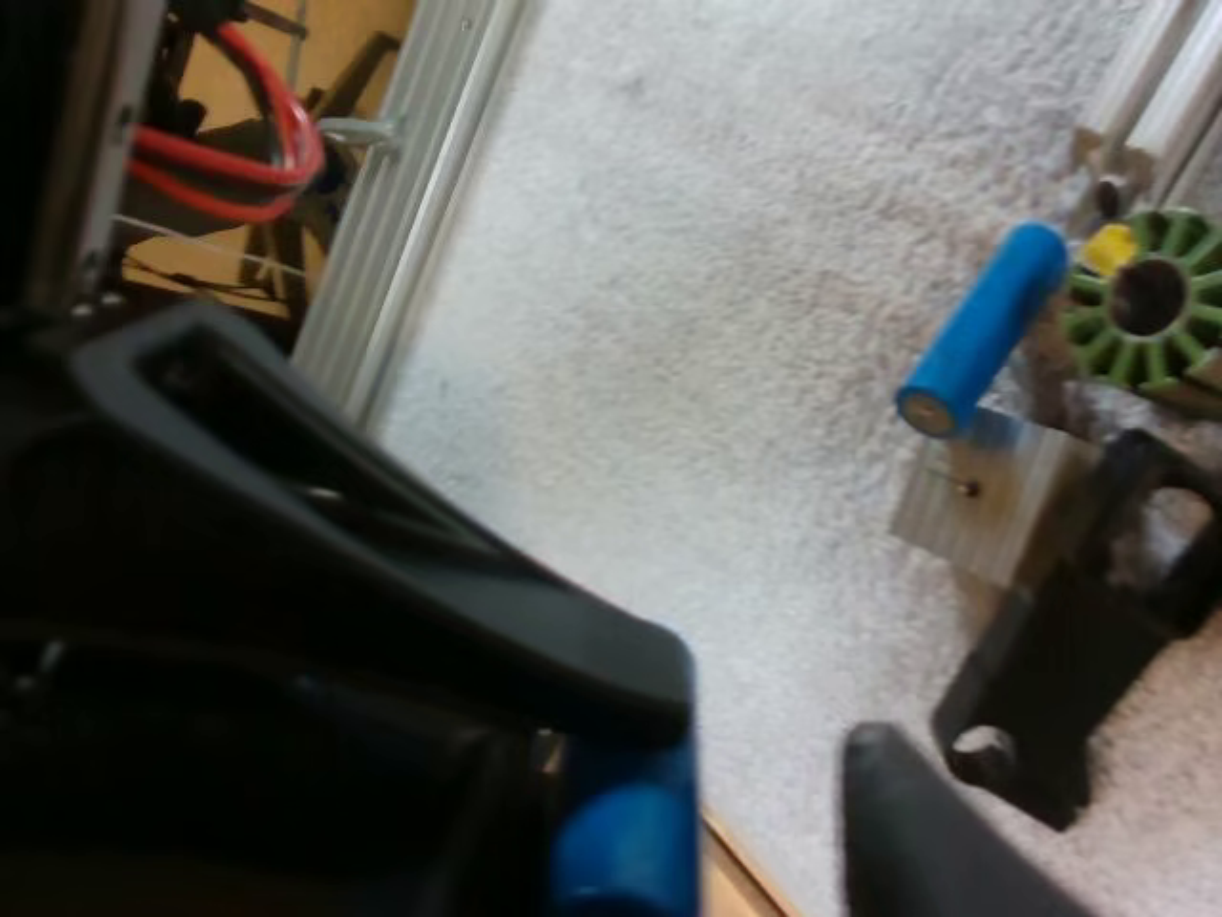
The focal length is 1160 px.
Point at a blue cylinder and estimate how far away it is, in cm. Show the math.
Pixel: (957, 371)
Endpoints: (918, 431), (1052, 230)
Apparent size = sqrt((1052 - 918)^2 + (431 - 230)^2) = 242 px
Actual size: about 5.8 cm
Distance = focal length * actual size / apparent size = 1160 * 5.8 / 242 = 27.8 cm
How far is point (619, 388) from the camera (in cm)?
43.6
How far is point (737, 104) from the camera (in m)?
0.410
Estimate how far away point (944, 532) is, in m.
0.294
